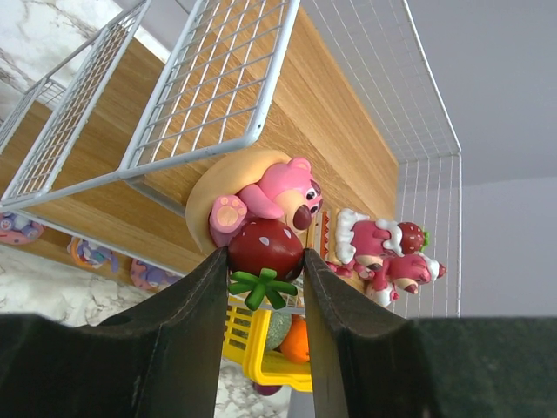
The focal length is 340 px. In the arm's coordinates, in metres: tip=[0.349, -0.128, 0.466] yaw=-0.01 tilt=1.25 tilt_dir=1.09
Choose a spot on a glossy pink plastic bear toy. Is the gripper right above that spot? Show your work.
Glossy pink plastic bear toy: at (287, 193)
Spot straight below the gripper: (213, 256)
Gap right in the picture ≈ 0.005 m
Gap up in the picture ≈ 0.027 m
Picture right, in the arm's axes = (cos(yaw), sin(yaw)) = (cos(-0.01), sin(-0.01)) = (1.000, -0.010)
Picture up, in the arm's axes = (-sin(yaw), cos(yaw)) = (0.010, 1.000)
Move = gap right × picture right + gap up × picture up = 0.005 × (1.000, -0.010) + 0.027 × (0.010, 1.000) = (0.005, 0.027) m
Target = tip + move = (0.349, -0.128) + (0.005, 0.027) = (0.354, -0.101) m
Distance to move = √(0.005² + 0.027²) = 0.027 m
Lined up (within 0.02 m)? 0.027 ≥ 0.02, so no
